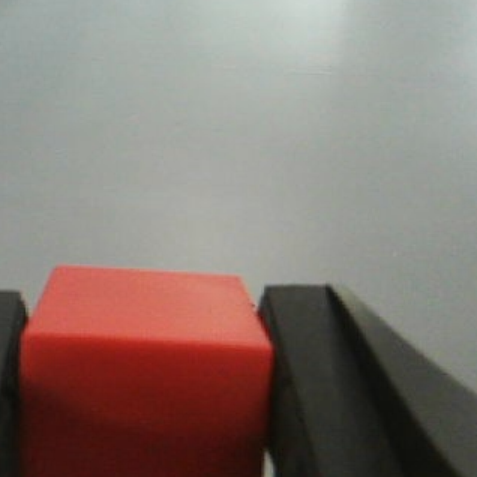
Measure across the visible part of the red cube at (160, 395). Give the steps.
True size ≈ 3.4 cm
Opposite edges: (20, 393), (268, 397)
Size in pixels = √((268 - 20)² + (397 - 393)²) = 248 px
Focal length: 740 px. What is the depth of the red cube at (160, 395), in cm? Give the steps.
Depth = focal length · true size / size in pixels = 740 · 3.4 / 248 = 10.1 cm
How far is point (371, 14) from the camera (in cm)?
233.4
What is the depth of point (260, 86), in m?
2.077
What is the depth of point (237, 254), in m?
1.556
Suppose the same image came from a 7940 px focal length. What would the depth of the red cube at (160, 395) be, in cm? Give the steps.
Depth = focal length · true size / size in pixels = 7940 · 3.4 / 248 = 108.9 cm
